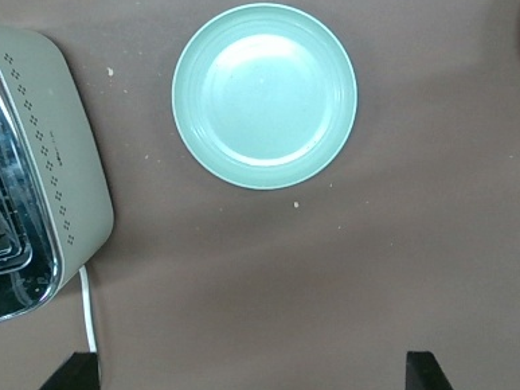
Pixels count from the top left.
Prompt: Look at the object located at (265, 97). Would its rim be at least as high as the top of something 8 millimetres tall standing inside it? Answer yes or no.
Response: yes

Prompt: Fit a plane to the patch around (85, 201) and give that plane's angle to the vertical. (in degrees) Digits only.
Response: 0

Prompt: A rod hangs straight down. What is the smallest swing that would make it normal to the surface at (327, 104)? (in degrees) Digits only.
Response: 17

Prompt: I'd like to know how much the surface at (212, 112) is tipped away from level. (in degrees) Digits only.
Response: 7

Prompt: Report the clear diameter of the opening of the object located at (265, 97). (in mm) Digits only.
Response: 186

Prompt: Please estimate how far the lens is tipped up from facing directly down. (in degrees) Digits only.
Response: 13

